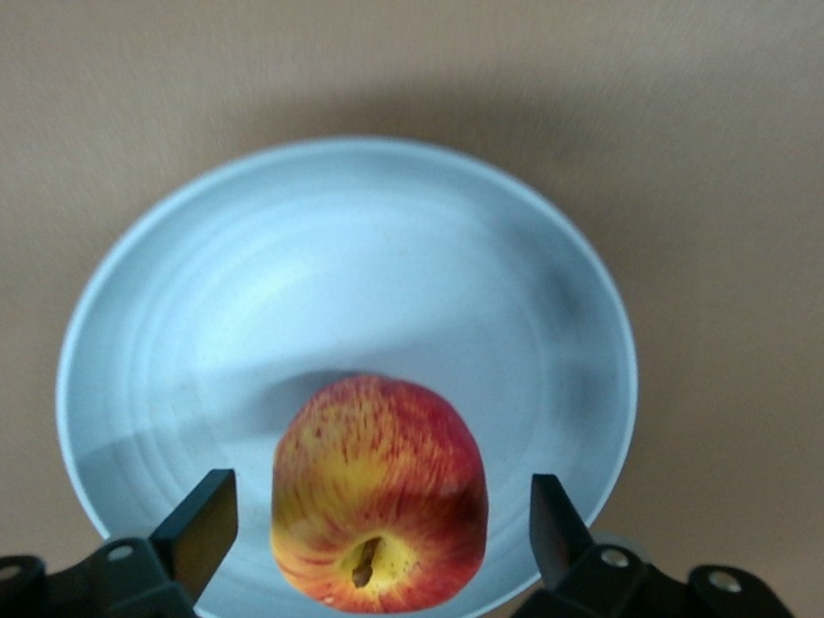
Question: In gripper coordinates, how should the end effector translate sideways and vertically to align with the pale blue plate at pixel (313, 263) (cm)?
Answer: The gripper should go 2.4 cm left and 7.9 cm up.

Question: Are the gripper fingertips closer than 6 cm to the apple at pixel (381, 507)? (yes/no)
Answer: Yes.

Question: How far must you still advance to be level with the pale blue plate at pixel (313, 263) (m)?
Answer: 0.011 m from the fingertips.

